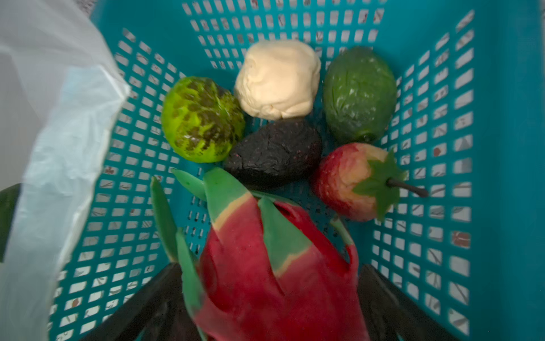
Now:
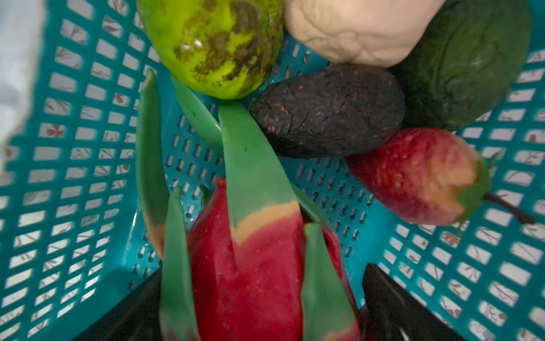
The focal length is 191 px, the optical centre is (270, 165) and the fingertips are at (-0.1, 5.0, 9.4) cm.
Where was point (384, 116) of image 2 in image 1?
[295, 144]
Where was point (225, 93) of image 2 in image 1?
[207, 157]
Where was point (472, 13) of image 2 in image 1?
[337, 70]
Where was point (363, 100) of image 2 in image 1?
[279, 137]
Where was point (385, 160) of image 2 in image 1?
[322, 177]
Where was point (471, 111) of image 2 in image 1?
[371, 121]
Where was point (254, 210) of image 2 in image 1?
[224, 208]
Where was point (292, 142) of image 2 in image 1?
[248, 175]
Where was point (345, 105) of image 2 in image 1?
[270, 143]
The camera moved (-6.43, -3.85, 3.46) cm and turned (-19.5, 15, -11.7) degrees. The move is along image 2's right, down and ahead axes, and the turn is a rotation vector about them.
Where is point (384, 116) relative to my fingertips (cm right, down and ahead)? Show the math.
Match in image 1: (295, 144)
Lens distortion: small
Corrected for the turn = (295, 144) rotated by (19.5, -15, 11.7) degrees = (256, 74)
Shift in x = 256 − 384 = -128 px
Pixels from centre = 256 − 270 = -14 px
Depth = (focal length × move right − pixels from centre × move ahead) / shift = (191 × (-6.43) − (-14) × 3.46) / (-128) = (-1228.13 − (-48.44)) / (-128) = -1179.69 / (-128) = 9.2 cm
Right of the camera ≈ 5.5 cm
Down from the camera ≈ -2.2 cm
Offset = (right, down, depth) − fingertips = (5.5, -2.2, 9.2) − (-0.1, 5.0, 9.4) = (5.6, -7.2, -0.2) cm
Would the fingertips close on that exact spot? no
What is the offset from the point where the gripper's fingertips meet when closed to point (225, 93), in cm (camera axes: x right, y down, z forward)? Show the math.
Match in image 1: (207, 157)
Lens distortion: small
Corrected for the turn = (207, 157) rotated by (19.5, -15, 11.7) degrees = (146, 60)
Shift in x = 146 − 225 = -79 px
Pixels from centre = 146 − 270 = -124 px
Depth = (focal length × move right − pixels from centre × move ahead) / shift = (191 × (-6.43) − (-124) × 3.46) / (-79) = (-1228.13 − (-429.04)) / (-79) = -799.09 / (-79) = 10.1 cm
Right of the camera ≈ -2.4 cm
Down from the camera ≈ -3.6 cm
Offset = (right, down, depth) − fingertips = (-2.4, -3.6, 10.1) − (-0.1, 5.0, 9.4) = (-2.3, -8.6, 0.7) cm
Would the fingertips close on that exact spot? no
